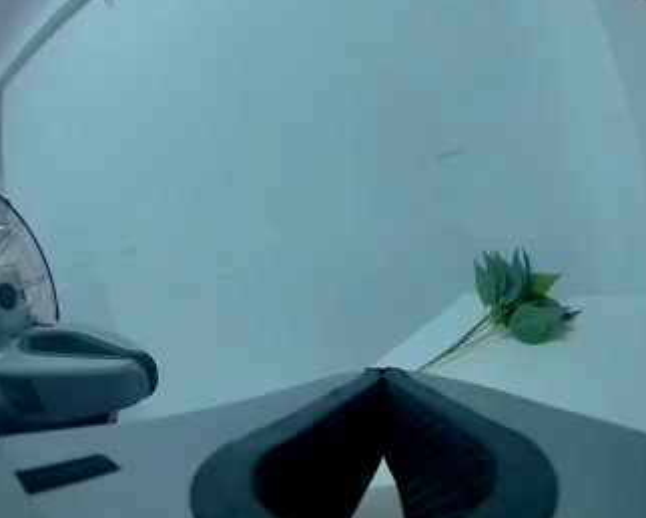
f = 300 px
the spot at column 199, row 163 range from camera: 0.825 meters.
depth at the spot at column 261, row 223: 0.797 meters.
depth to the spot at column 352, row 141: 0.683 meters.
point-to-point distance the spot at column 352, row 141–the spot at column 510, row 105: 0.389 meters.
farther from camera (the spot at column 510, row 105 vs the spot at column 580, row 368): The spot at column 510, row 105.
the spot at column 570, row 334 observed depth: 0.330 meters.
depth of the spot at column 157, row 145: 0.864 meters.
